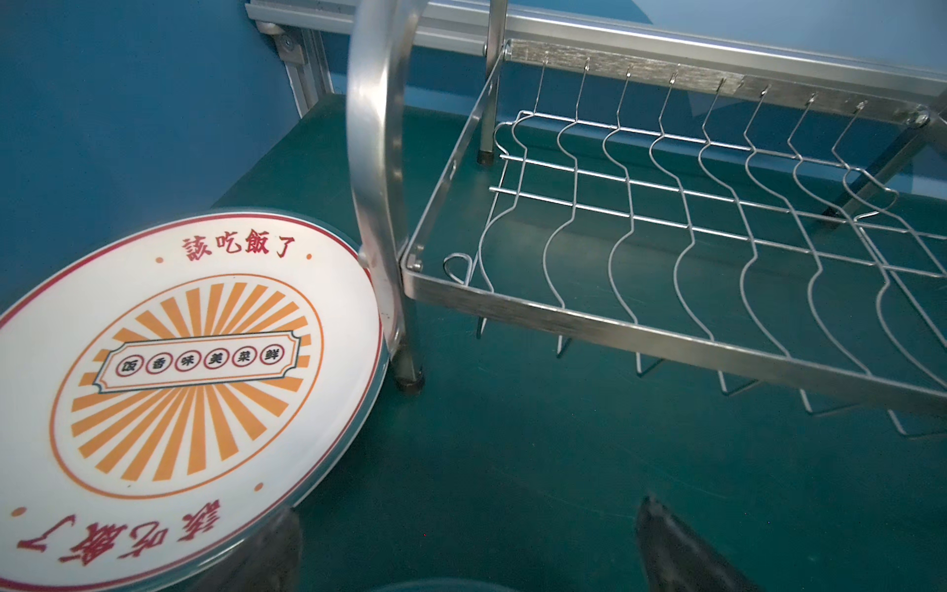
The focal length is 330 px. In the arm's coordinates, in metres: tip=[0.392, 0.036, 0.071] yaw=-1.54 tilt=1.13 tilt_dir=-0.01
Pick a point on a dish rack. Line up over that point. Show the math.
Dish rack: pixel (856, 251)
Going straight down, the gripper lands at: (453, 547)
Gap right in the image ≈ 0.331 m
Gap up in the image ≈ 0.192 m
Image right, in the arm's axes = (cos(yaw), sin(yaw)) = (cos(-1.54), sin(-1.54)) = (0.031, -1.000)
Image up, in the arm's axes = (-sin(yaw), cos(yaw)) = (1.000, 0.031)
Move = gap right · image right + gap up · image up = 0.331 · (0.031, -1.000) + 0.192 · (1.000, 0.031) = (0.202, -0.325) m
Goal = tip + move = (0.392, 0.036) + (0.202, -0.325) = (0.594, -0.289) m
Length of the move = √(0.202² + (-0.325)²) = 0.383 m
Already lined up (within 0.02 m)? 0.383 ≥ 0.02, so no
